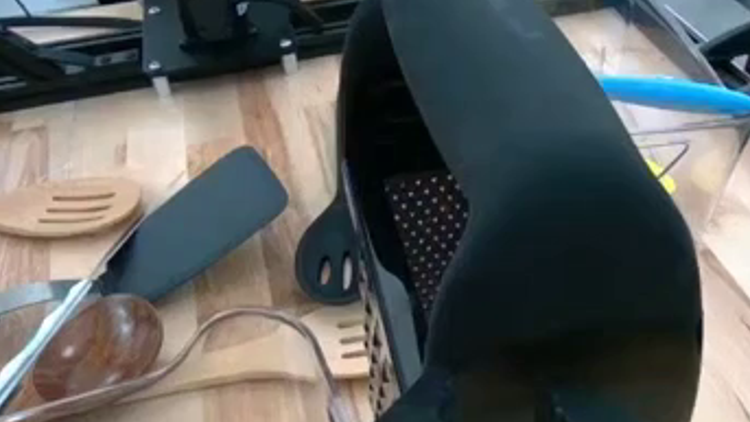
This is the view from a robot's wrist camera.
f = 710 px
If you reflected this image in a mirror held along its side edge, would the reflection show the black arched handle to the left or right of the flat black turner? left
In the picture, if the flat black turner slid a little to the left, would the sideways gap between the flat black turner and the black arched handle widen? yes
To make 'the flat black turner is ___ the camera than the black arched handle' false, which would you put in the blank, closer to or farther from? closer to
